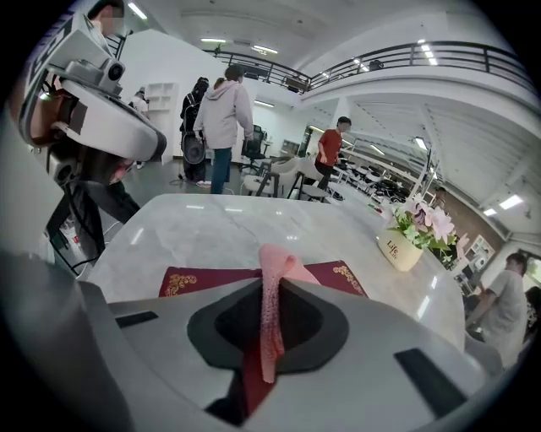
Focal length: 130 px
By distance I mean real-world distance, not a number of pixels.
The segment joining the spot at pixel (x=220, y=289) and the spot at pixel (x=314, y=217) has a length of 33 cm.
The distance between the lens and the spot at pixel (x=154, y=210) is 21 cm.
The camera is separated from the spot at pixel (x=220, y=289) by 7 cm.
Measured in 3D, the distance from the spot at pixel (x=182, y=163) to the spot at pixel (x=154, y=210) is 328 cm.
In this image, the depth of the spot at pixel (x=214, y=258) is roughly 17 cm.
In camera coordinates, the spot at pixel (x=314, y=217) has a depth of 36 cm.
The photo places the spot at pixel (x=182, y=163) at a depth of 256 cm.
